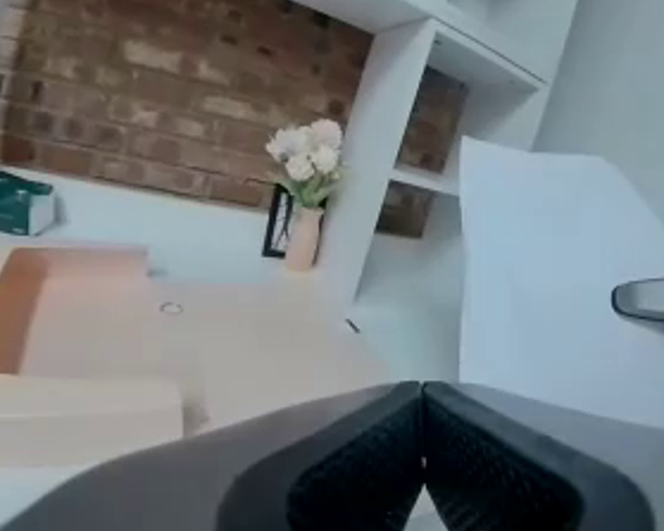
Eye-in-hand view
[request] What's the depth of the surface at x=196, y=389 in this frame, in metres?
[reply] Close to 0.393m.
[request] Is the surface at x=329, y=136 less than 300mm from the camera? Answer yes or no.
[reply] no
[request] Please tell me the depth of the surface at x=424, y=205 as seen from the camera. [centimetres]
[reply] Roughly 92.4cm.
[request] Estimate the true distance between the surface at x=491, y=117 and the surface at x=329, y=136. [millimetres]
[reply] The distance is about 364mm.
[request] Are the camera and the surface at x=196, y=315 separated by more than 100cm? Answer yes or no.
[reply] no
